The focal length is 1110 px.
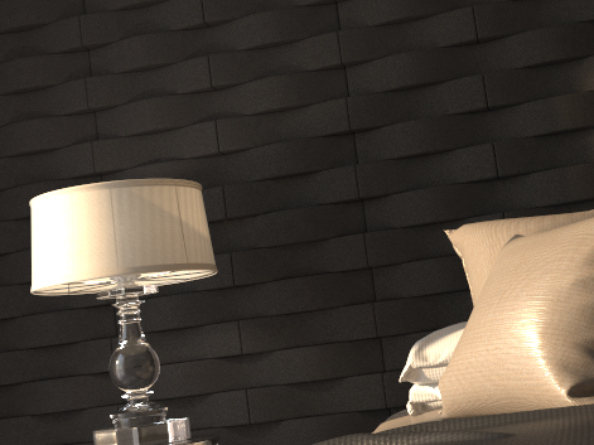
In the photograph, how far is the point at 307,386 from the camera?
320cm

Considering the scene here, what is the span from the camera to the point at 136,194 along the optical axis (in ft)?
8.69

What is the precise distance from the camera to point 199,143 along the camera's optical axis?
332cm

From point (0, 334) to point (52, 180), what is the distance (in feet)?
1.64

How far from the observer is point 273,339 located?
10.6ft

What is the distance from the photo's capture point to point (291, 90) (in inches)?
128

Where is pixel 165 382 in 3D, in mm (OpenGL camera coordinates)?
(-383, -468, -3275)

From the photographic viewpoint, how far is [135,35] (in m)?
3.43

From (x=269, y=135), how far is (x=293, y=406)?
2.60 feet

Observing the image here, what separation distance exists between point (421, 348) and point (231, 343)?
2.45 ft

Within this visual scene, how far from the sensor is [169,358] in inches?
130

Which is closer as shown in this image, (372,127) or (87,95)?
(372,127)

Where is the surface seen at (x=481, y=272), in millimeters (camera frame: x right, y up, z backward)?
(420, -115, -2520)

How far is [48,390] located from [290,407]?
0.74 meters

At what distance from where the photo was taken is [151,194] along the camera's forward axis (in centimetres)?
266

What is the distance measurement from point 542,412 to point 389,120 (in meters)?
1.60

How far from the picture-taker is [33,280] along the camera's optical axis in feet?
8.97

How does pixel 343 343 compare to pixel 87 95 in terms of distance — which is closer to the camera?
pixel 343 343

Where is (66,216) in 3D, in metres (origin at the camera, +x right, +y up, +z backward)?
(-0.55, 0.02, -2.65)

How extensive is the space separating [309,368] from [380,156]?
0.64 metres
